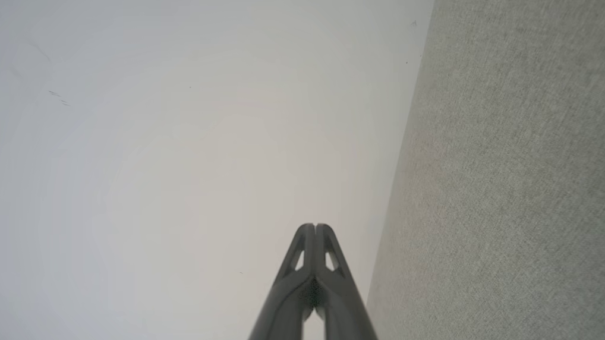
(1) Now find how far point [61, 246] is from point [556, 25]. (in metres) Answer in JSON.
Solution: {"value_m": 0.991}
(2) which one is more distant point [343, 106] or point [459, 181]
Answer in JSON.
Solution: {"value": "point [343, 106]"}
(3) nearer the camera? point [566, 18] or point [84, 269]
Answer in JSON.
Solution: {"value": "point [566, 18]"}
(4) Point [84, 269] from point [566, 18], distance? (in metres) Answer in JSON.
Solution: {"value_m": 1.004}
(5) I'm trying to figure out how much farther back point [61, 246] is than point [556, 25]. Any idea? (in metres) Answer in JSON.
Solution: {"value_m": 0.583}
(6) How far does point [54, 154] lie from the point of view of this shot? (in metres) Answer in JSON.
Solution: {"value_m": 0.648}
